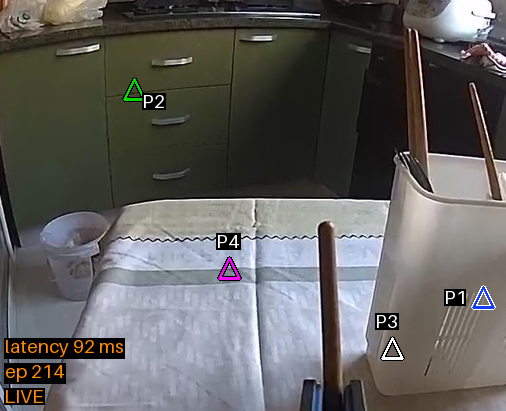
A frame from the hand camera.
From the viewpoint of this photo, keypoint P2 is 1653 millimetres away.
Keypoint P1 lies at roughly 259 millimetres from the camera.
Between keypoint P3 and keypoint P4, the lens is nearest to keypoint P3.
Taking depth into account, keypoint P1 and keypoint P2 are 1574 millimetres apart.
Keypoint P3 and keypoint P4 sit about 192 millimetres from each other.
